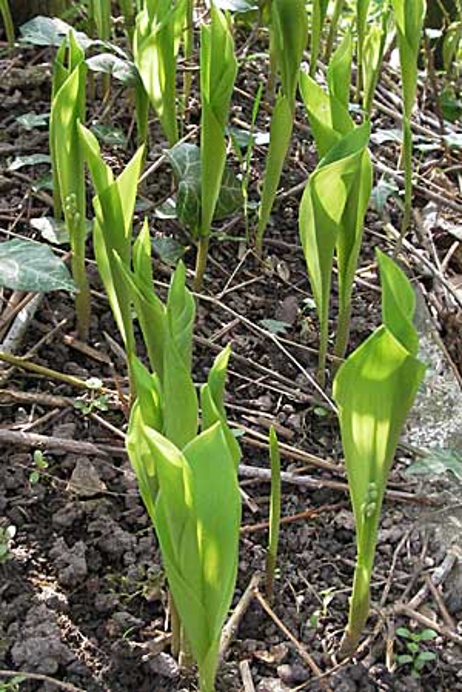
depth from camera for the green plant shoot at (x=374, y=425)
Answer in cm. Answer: around 67.4 centimeters
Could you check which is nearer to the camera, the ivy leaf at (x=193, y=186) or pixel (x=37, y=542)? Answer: pixel (x=37, y=542)
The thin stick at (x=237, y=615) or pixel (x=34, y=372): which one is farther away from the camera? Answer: pixel (x=34, y=372)
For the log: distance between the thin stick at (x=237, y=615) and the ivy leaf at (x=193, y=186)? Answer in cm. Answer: around 27.4 centimeters
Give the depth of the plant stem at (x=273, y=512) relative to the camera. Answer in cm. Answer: around 72.7 centimeters
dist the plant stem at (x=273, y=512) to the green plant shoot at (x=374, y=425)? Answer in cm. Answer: around 7.9 centimeters
